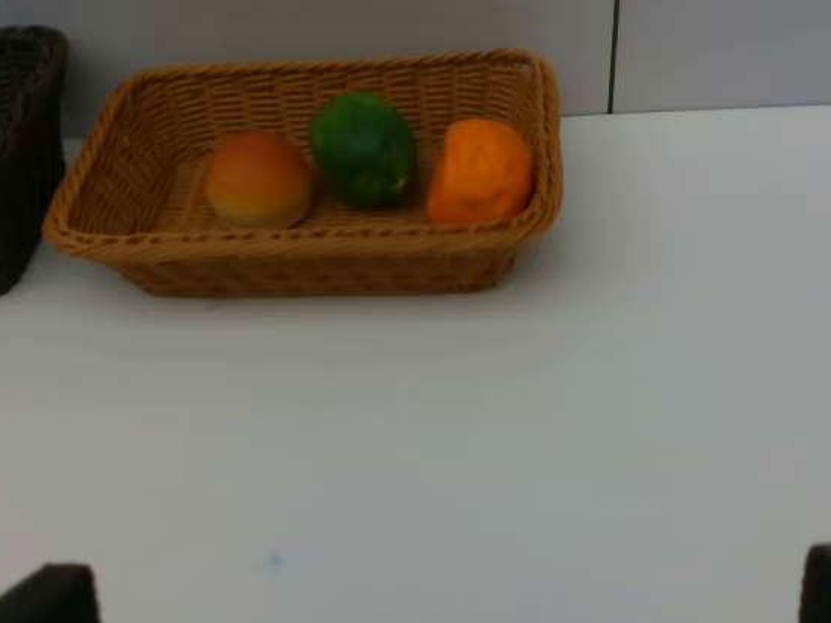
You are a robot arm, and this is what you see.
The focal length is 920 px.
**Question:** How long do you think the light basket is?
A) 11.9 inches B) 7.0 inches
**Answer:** A)

